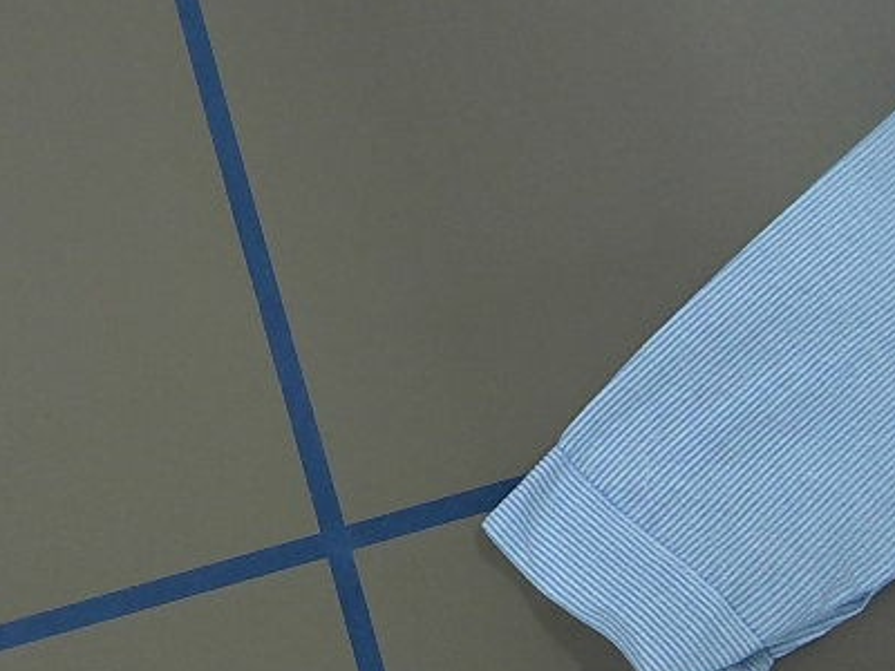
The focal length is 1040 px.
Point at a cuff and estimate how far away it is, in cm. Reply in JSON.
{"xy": [569, 540], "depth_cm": 40.0}
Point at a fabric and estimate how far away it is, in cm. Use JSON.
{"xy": [849, 405], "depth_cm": 40.8}
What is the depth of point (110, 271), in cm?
43.3
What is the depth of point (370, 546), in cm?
40.9
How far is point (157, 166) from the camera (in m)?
0.44
